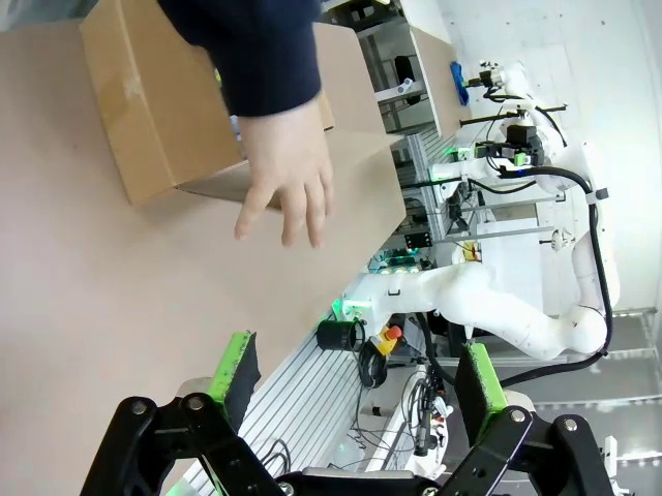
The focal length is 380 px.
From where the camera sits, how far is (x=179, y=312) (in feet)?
1.517

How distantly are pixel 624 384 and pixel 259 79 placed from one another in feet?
13.045

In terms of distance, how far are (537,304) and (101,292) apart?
2098 millimetres

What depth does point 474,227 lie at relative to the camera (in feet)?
7.696

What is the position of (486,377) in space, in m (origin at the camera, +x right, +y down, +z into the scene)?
(0.050, 0.040, 0.110)

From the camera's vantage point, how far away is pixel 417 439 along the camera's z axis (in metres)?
1.250

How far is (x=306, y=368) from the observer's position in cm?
89.9

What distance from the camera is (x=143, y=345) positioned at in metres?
0.411

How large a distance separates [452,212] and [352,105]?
1.338 m

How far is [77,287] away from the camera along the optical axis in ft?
1.135

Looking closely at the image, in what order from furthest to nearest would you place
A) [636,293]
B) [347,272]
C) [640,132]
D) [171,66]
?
1. [636,293]
2. [640,132]
3. [347,272]
4. [171,66]

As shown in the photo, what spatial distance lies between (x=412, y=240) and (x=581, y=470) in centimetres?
213.9

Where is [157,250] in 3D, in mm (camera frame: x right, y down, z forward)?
(-221, -4, 442)

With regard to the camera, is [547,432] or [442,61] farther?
[442,61]

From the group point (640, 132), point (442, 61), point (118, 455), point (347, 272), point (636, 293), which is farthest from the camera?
point (636, 293)

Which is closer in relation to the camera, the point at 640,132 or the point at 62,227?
the point at 62,227

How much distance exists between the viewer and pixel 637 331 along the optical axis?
300.2 cm

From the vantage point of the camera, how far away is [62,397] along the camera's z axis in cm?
31.1

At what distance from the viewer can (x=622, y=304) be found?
3143 mm

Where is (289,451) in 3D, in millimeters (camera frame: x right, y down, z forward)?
(-102, 474, 812)

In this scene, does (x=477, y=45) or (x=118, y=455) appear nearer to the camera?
(x=118, y=455)

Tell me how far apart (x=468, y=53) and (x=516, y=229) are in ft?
5.792

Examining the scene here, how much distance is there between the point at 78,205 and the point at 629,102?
3.601 m
